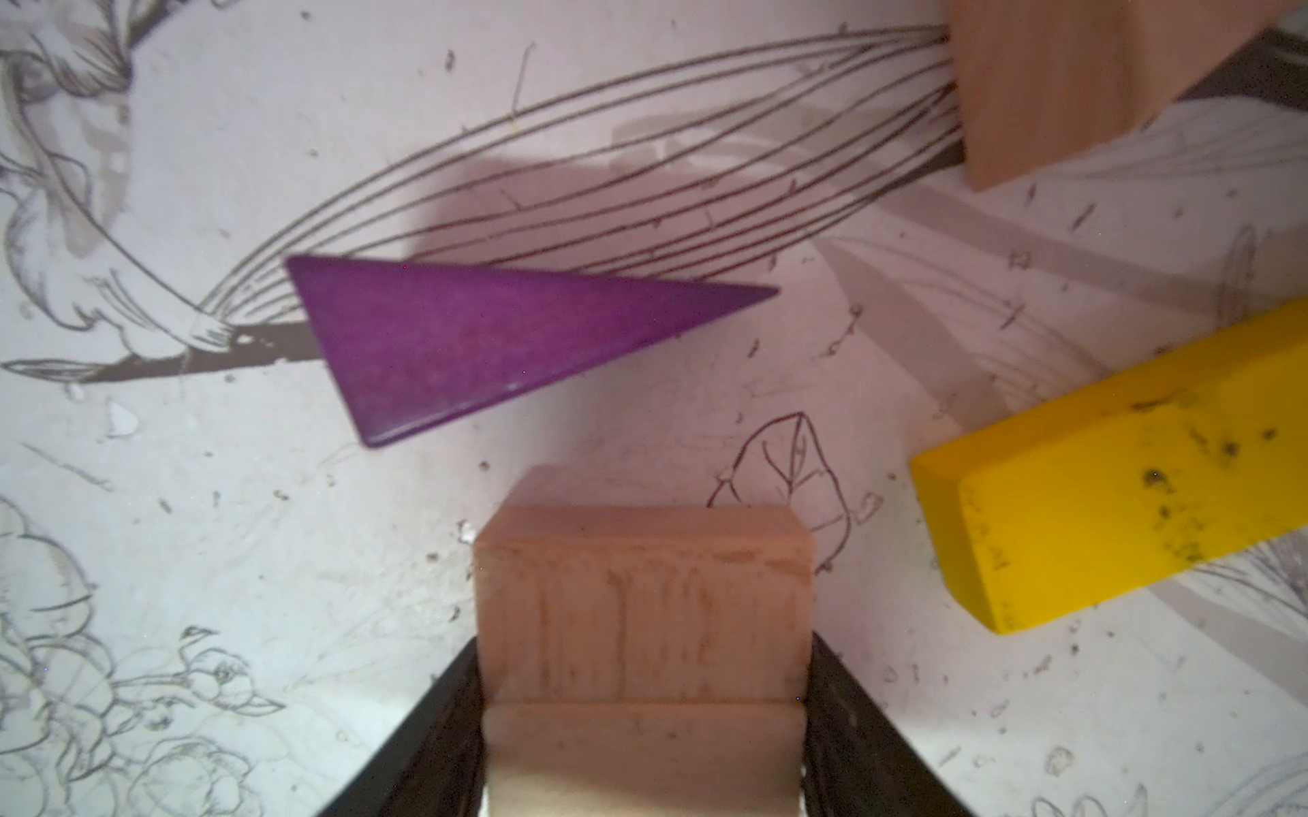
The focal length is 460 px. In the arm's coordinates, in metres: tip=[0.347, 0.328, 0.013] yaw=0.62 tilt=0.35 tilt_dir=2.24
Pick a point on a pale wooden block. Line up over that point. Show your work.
Pale wooden block: at (641, 601)
Spot straight below the gripper: (647, 662)
Offset right in the image ≈ -0.001 m
Offset up in the image ≈ 0.019 m
Image right, in the arm's axes = (cos(yaw), sin(yaw)) = (cos(0.62), sin(0.62)) = (0.814, 0.581)
Image up, in the arm's axes = (-sin(yaw), cos(yaw)) = (-0.581, 0.814)
Move = offset right * image right + offset up * image up = -0.001 * (0.814, 0.581) + 0.019 * (-0.581, 0.814) = (-0.012, 0.015) m
Goal = tip + move = (0.347, 0.328) + (-0.012, 0.015) = (0.335, 0.343) m
Length of the move = sqrt((-0.012)^2 + 0.015^2) = 0.019 m
Lined up before the move (within 0.02 m)? 0.019 < 0.02, so yes
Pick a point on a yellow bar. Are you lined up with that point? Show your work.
Yellow bar: at (1118, 467)
Spot straight below the gripper: (647, 662)
Offset right in the image ≈ 0.079 m
Offset up in the image ≈ 0.042 m
Image right, in the arm's axes = (cos(yaw), sin(yaw)) = (cos(0.62), sin(0.62)) = (0.814, 0.581)
Image up, in the arm's axes = (-sin(yaw), cos(yaw)) = (-0.581, 0.814)
Move = offset right * image right + offset up * image up = 0.079 * (0.814, 0.581) + 0.042 * (-0.581, 0.814) = (0.040, 0.080) m
Goal = tip + move = (0.347, 0.328) + (0.040, 0.080) = (0.387, 0.408) m
Length of the move = sqrt(0.040^2 + 0.080^2) = 0.089 m
Lined up (within 0.02 m)? 0.089 >= 0.02, so no
